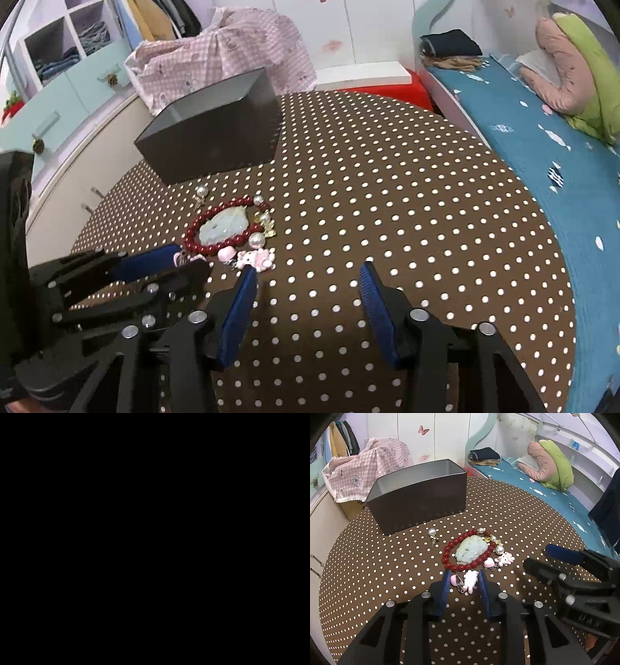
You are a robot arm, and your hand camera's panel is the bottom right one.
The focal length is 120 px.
I'd like to know which is nearer the camera: the blue sheet seen at (533, 484) or the pale green jade pendant seen at (472, 551).
1) the blue sheet
2) the pale green jade pendant
2
I'd like to know which is nearer the camera: the pink charm keychain seen at (469, 582) or the brown white-dotted cloth seen at (503, 505).
1) the brown white-dotted cloth
2) the pink charm keychain
2
How wide is the pale green jade pendant seen at (472, 551) from the gripper's point of view?
1) 9 centimetres
2) 16 centimetres
3) 5 centimetres
4) 3 centimetres
4
I want to know how far the open grey tin box seen at (418, 494) is from the camera.
1) 28 centimetres
2) 14 centimetres
3) 59 centimetres
2
